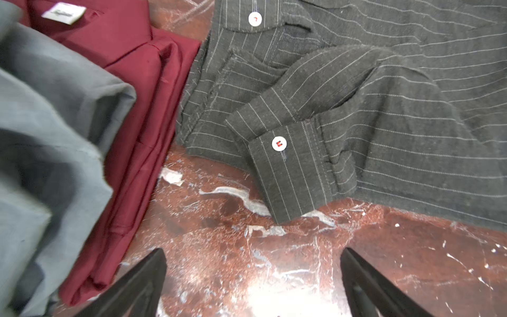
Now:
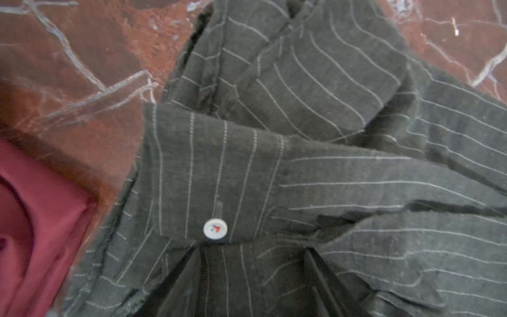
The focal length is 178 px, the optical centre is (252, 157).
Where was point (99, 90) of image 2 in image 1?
[195, 6]
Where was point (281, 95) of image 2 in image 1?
out of view
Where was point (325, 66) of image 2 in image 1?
out of view
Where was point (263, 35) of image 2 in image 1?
out of view
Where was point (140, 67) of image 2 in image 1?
out of view
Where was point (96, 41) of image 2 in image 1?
out of view
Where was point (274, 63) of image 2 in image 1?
out of view
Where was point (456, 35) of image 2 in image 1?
out of view
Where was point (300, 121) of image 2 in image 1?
out of view
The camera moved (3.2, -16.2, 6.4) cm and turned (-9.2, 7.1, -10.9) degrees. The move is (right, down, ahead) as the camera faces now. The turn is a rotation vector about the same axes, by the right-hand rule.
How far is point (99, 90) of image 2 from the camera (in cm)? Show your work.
In image 1: (195, 6)
Lens distortion: small, but non-square pixels can throw off triangulation
Estimated depth: about 9.7 cm
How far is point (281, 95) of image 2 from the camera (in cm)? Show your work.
In image 1: out of view, so can't triangulate
Estimated depth: about 9.1 cm
